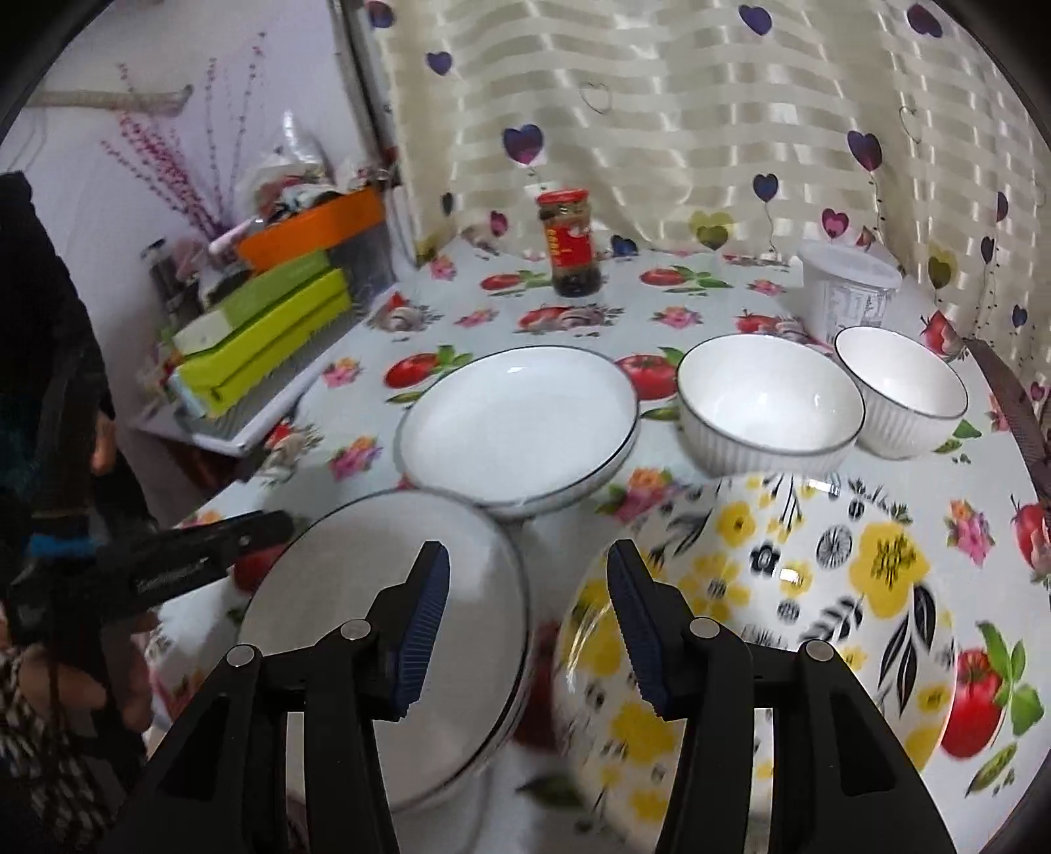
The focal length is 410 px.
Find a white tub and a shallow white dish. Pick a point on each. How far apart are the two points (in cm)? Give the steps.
White tub: at (847, 290), depth ≈ 25.6 cm
Shallow white dish: at (519, 427), depth ≈ 31.4 cm
Difference across the image ≈ 32.0 cm
Depth difference = 31.4 - 25.6 = 5.8 cm
Straight-line distance = sqrt(difference across the image^2 + depth difference^2) = sqrt(32.0^2 + 5.8^2) = 32.5 cm
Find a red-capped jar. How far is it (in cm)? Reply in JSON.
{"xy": [571, 244], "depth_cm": 44.3}
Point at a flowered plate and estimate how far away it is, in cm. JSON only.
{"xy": [788, 611], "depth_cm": 15.5}
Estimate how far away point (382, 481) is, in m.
0.305
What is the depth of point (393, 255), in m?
0.732
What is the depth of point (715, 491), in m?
0.174
